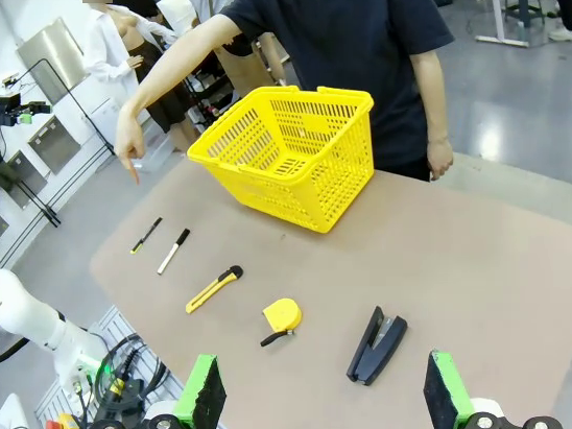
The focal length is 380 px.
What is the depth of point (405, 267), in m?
0.639
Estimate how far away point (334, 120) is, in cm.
77.2
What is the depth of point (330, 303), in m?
0.648
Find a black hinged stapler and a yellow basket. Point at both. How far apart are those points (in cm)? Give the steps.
Black hinged stapler: at (383, 335), depth ≈ 55.8 cm
Yellow basket: at (290, 151), depth ≈ 94.5 cm
Gap across the image ≈ 41.4 cm
Depth gap = 94.5 - 55.8 = 38.7 cm
Total distance = √(gap across the image² + depth gap²) = √(41.4² + 38.7²) = 56.7 cm
